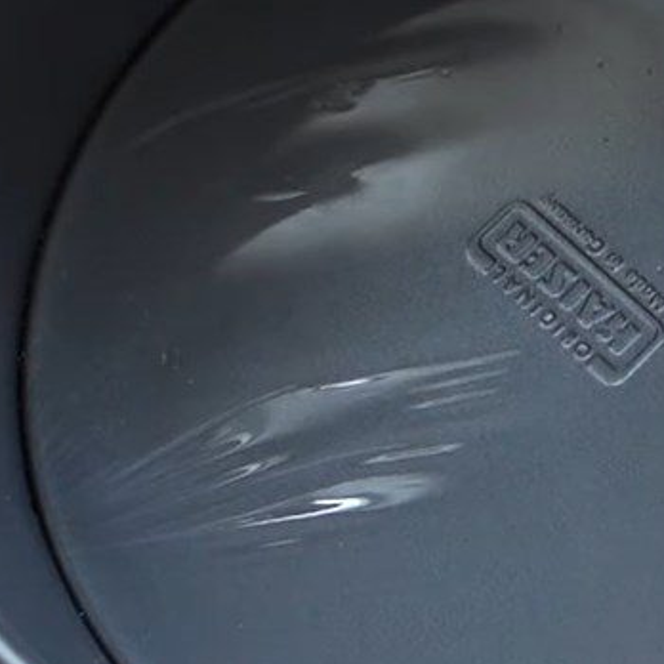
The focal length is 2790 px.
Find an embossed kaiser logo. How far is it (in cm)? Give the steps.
Position in the image: (573, 287)
Endpoints: (495, 218), (649, 355)
Size in pixels = sqrt((649 - 495)**2 + (355 - 218)**2) = 206 px
Actual size ~ 4.6 cm
Depth = focal length * actual size / size in pixels = 2790 * 4.6 / 206 = 62.3 cm
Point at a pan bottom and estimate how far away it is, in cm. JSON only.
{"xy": [537, 334], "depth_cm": 61.9}
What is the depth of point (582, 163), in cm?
64.2
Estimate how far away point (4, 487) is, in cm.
60.7
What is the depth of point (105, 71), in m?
0.66
